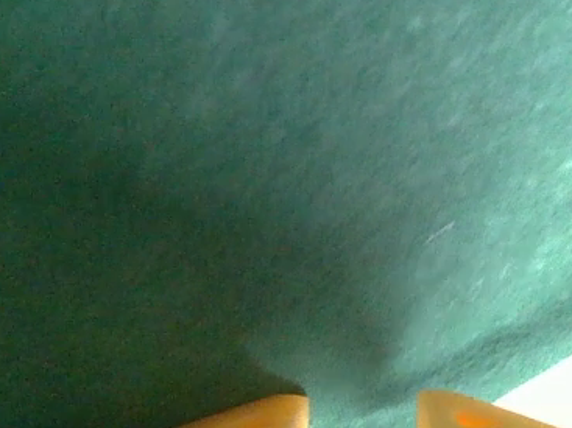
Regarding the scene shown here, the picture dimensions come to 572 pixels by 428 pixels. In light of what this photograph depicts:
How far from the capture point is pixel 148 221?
6.3 centimetres

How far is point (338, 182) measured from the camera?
0.235 ft

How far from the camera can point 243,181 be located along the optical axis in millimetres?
66

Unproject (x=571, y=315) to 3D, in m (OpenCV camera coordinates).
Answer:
(0.061, 0.022, 0.125)

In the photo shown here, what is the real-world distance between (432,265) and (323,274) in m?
0.020

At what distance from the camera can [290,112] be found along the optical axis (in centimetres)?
6.3

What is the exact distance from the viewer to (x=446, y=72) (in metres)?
0.069

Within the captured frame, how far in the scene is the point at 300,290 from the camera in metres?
0.079

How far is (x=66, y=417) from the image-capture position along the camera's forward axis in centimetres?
7.4

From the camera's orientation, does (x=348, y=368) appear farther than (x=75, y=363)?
Yes

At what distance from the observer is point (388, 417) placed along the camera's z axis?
11.1cm

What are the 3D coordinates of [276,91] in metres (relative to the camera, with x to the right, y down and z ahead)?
(-0.001, -0.012, 0.061)

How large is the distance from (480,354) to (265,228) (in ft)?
0.212

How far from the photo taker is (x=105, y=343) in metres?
0.070

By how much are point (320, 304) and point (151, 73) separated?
1.59 inches

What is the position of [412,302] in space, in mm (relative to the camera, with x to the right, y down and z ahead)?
(20, 14, 93)

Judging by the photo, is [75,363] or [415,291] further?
[415,291]

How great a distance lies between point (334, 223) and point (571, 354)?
0.296 ft

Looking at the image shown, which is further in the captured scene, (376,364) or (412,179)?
(376,364)

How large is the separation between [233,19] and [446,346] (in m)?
0.073

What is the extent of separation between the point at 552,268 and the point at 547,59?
0.158 ft
